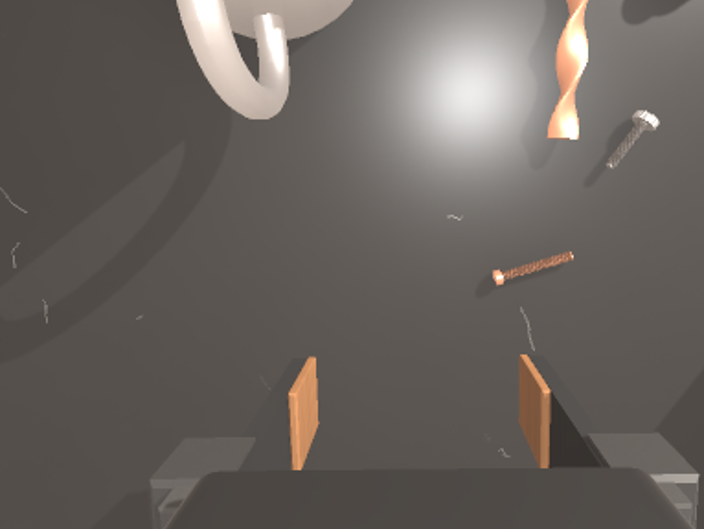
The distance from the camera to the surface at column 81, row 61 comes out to 18.2 centimetres.
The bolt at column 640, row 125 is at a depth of 15.0 centimetres.
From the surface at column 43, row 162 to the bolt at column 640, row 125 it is 24.0 centimetres.
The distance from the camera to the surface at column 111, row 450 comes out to 21.9 centimetres.
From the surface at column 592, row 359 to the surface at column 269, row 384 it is 14.1 centimetres.
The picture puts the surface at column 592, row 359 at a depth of 17.9 centimetres.
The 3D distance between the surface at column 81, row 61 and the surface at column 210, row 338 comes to 12.3 centimetres.
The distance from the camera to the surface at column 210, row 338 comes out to 20.1 centimetres.
